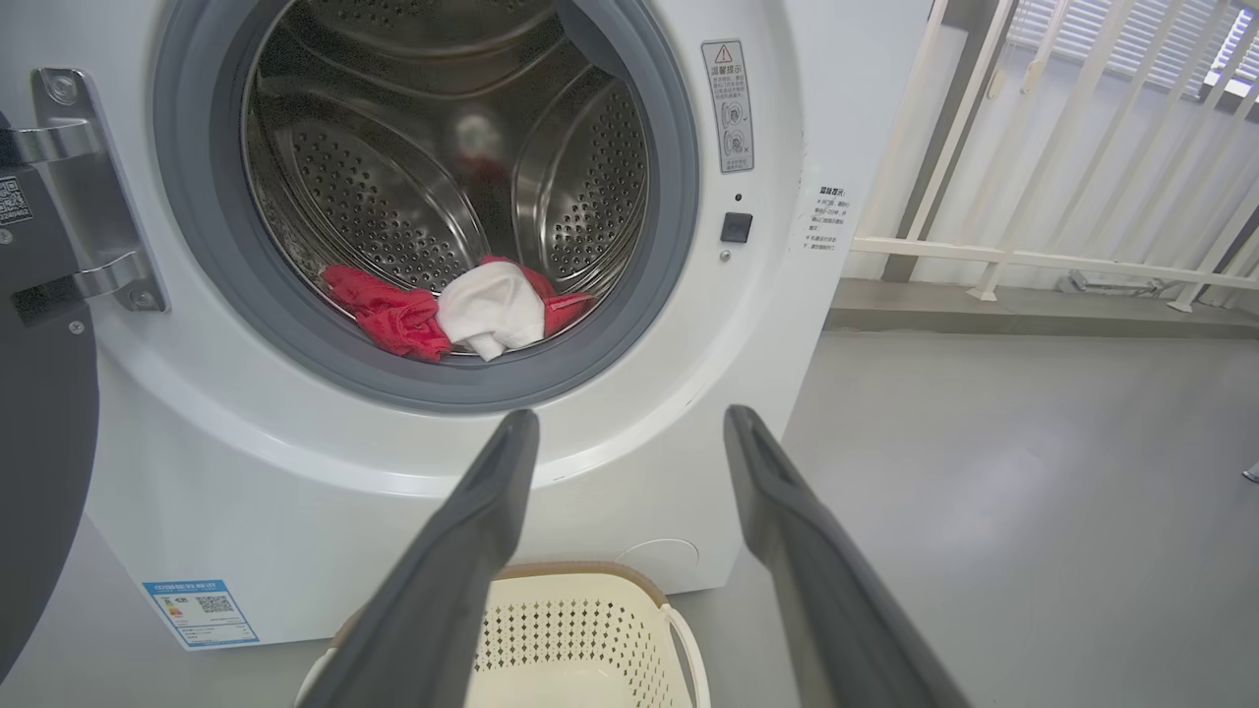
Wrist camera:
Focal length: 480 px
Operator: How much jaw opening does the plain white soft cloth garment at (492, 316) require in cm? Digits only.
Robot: 8.7
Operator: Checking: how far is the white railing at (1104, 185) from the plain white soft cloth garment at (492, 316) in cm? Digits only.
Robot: 204.0
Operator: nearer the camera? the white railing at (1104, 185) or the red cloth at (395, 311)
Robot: red cloth
